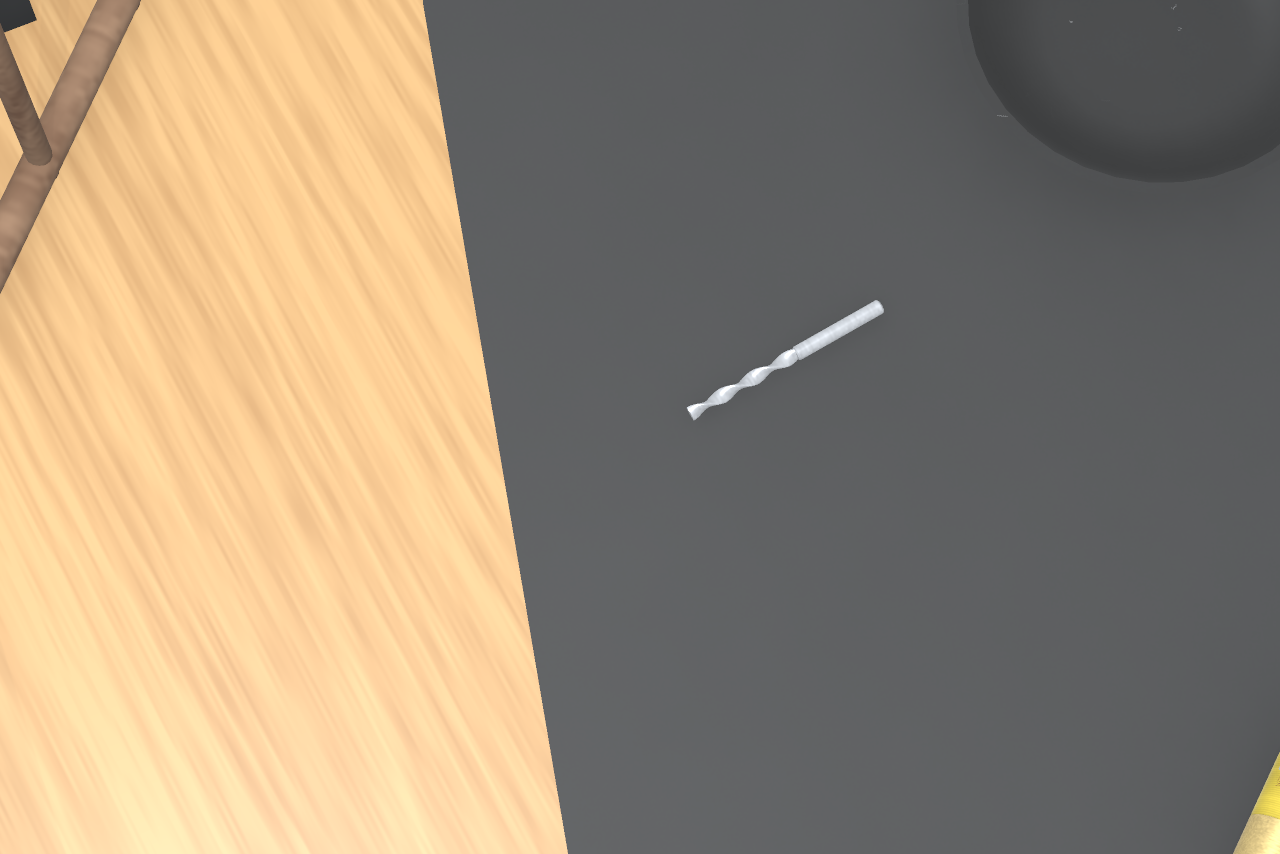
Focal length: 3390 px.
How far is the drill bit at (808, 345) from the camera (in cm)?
86.7
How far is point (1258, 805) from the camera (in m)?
0.81
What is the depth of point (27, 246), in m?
0.87
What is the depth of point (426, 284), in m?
0.87
